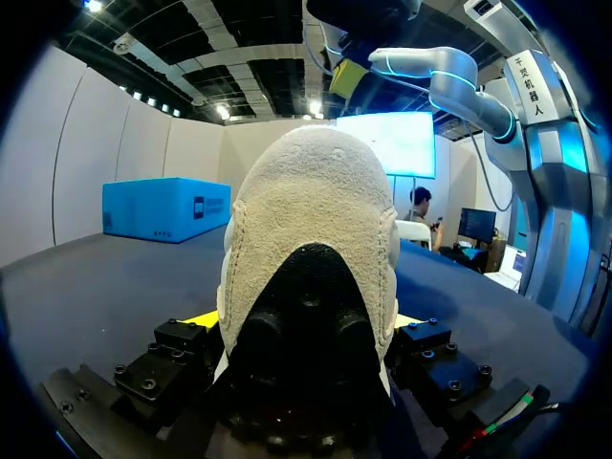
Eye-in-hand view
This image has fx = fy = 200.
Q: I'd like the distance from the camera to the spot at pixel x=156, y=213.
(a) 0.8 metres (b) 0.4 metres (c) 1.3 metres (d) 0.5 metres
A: b
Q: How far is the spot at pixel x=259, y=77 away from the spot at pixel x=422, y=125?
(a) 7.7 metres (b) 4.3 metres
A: b
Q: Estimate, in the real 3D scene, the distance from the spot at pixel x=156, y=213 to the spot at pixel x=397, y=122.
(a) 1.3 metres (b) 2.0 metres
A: b
